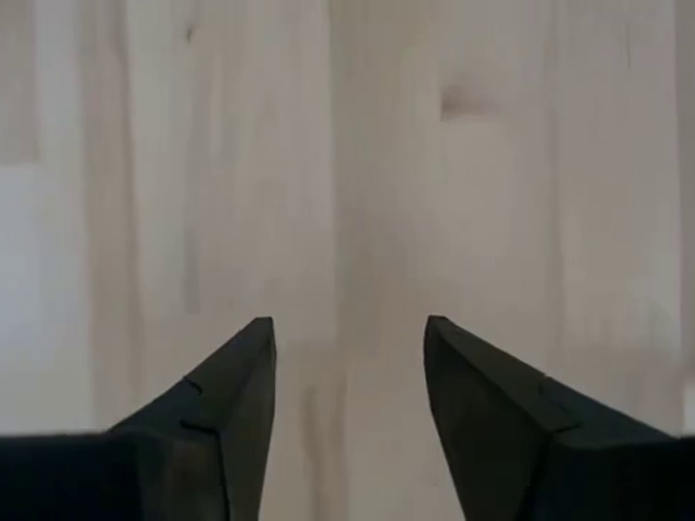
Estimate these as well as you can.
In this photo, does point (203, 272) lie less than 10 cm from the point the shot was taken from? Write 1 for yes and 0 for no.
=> 0
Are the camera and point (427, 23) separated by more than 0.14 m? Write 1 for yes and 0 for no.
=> 1
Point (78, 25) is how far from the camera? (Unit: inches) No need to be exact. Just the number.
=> 8
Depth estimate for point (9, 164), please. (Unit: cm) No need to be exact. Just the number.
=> 21
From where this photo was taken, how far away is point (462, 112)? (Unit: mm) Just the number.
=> 202
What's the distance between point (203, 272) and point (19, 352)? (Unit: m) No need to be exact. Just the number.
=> 0.10
